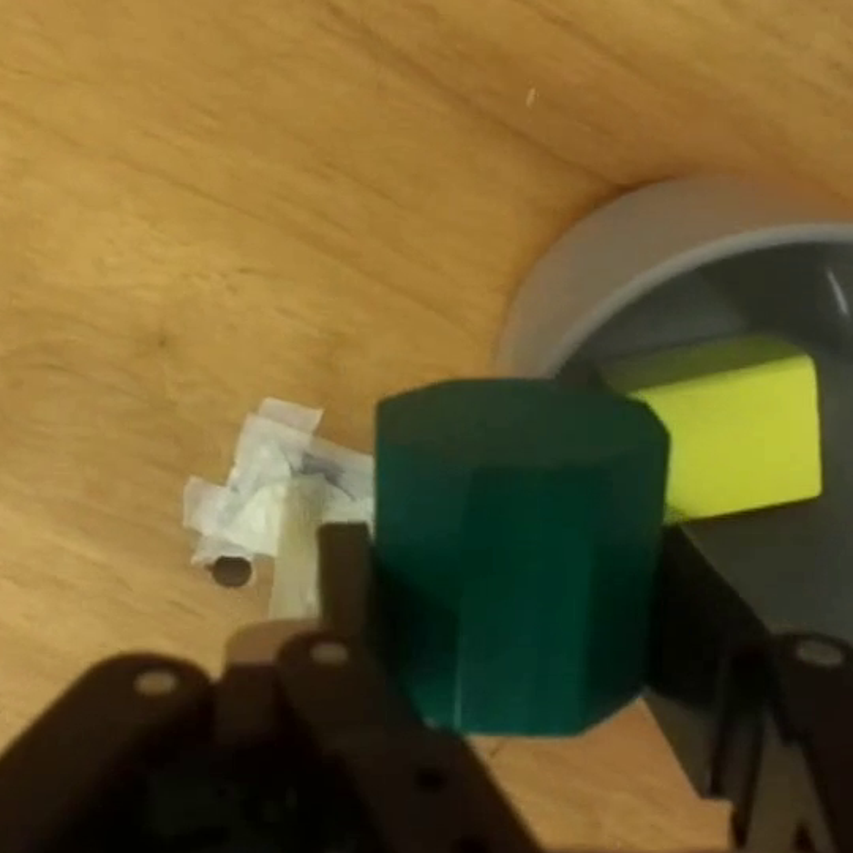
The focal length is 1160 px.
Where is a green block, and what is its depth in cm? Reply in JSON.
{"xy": [518, 460], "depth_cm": 14.0}
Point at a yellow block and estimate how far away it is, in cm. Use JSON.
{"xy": [730, 389], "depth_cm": 18.8}
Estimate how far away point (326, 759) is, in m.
0.10
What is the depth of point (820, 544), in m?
0.21
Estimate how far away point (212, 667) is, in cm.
27.7
